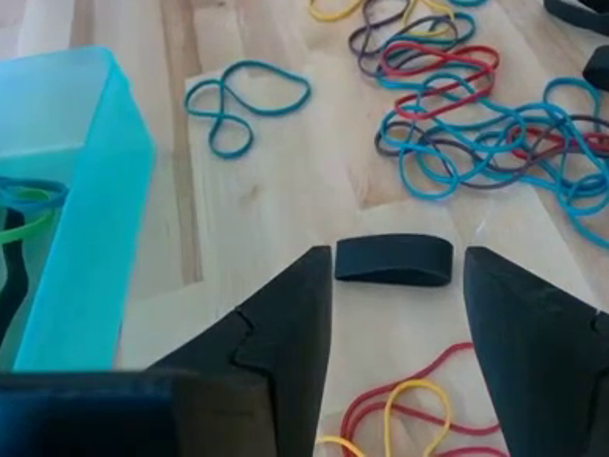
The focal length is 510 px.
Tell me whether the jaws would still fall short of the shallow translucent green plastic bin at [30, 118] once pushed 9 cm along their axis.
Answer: Yes
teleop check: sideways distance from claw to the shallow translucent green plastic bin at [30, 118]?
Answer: It's 20.6 cm to the left.
